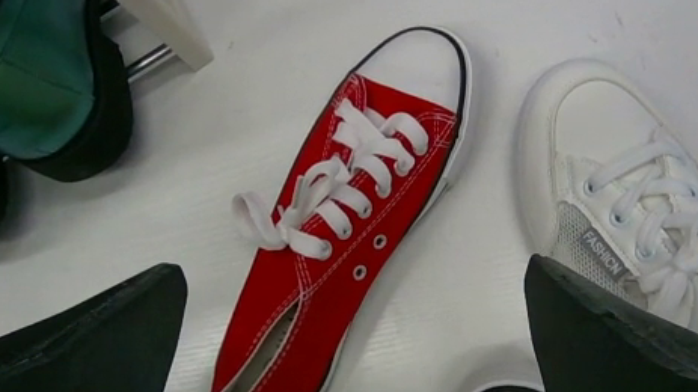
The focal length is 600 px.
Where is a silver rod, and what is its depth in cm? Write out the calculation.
Location: (157, 56)
Endpoints: (128, 74), (170, 48)
Span in the image = sqrt((170 - 128)**2 + (74 - 48)**2) = 49 px
True span ~ 3.4 cm
Distance from the camera = focal length * true span / span in the image = 600 * 3.4 / 49 = 41.6 cm
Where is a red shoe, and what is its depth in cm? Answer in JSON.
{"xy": [379, 156], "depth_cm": 30.7}
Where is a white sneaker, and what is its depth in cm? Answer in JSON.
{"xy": [620, 207], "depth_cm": 27.0}
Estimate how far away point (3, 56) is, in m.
0.304
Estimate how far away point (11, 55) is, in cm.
30.7
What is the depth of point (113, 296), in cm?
11.7
